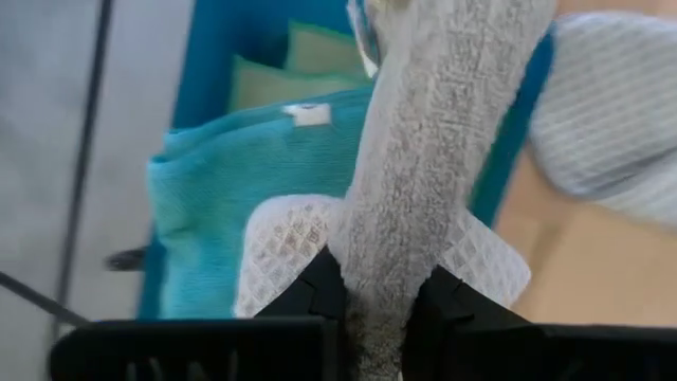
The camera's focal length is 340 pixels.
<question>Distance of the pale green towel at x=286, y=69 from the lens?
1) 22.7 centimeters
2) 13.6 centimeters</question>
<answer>1</answer>
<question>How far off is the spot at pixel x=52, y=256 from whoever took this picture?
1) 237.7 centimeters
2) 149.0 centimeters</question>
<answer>2</answer>
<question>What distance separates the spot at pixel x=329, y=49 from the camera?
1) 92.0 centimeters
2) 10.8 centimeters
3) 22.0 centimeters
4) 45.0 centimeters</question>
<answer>3</answer>
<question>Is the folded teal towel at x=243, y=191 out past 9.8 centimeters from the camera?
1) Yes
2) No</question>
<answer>1</answer>
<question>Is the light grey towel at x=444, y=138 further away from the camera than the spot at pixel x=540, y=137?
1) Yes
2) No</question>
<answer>2</answer>
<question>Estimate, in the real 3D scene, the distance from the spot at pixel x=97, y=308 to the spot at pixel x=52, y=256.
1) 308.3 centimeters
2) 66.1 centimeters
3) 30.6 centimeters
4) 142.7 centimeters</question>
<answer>3</answer>
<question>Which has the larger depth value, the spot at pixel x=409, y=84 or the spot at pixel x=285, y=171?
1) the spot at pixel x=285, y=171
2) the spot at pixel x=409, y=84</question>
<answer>1</answer>
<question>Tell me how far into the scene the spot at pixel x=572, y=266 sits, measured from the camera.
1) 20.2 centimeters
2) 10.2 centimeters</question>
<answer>1</answer>
